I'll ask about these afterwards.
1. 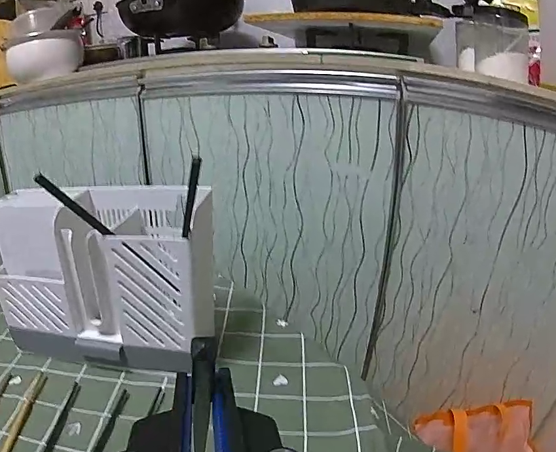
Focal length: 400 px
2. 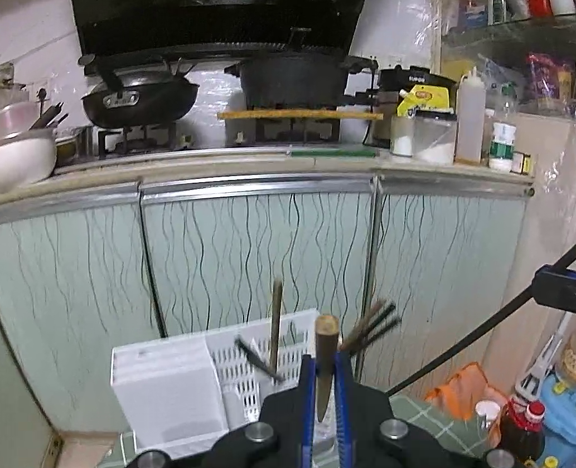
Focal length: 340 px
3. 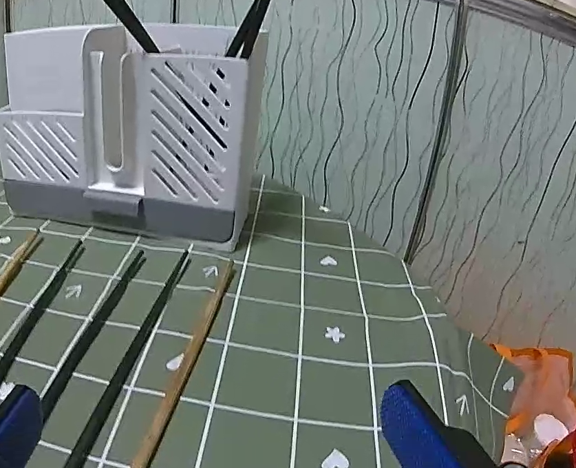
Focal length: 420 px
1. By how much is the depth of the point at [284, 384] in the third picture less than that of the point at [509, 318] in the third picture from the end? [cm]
36 centimeters
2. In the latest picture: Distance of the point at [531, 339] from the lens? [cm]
about 66 centimeters
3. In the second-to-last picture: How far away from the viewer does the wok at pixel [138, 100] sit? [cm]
about 70 centimeters
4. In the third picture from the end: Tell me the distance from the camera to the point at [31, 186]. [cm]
about 84 centimeters
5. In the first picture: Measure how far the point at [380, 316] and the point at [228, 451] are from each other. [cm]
about 64 centimeters
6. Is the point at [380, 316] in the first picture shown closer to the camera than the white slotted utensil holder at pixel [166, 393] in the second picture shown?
no
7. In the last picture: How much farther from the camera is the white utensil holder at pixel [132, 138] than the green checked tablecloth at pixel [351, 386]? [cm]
about 7 centimeters
